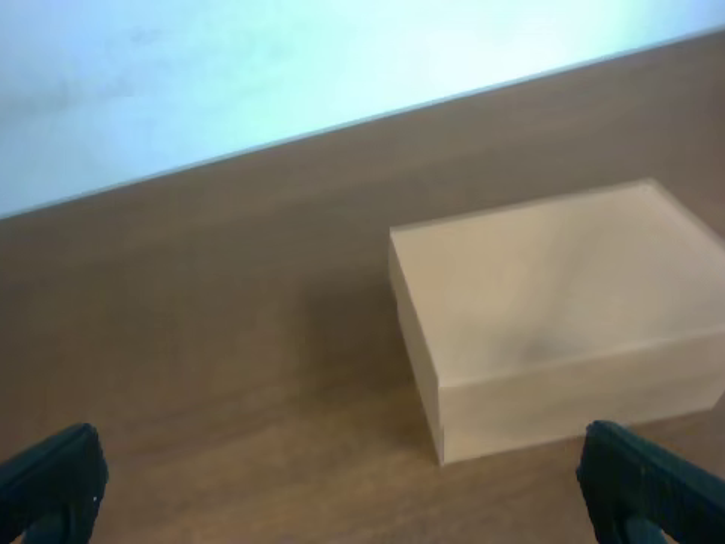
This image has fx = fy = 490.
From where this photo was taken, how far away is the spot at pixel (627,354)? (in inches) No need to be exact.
10 inches

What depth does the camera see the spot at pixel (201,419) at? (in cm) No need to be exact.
37 centimetres

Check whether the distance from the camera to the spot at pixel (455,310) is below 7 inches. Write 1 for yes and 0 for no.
0

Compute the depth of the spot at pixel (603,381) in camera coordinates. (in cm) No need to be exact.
28 centimetres

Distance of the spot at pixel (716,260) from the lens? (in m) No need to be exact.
0.30 metres

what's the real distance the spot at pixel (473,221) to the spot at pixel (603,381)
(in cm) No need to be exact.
13 centimetres

